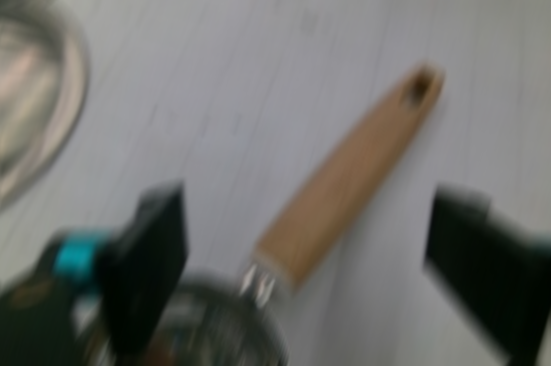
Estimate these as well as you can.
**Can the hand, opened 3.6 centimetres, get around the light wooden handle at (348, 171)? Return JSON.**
{"estimate": true}

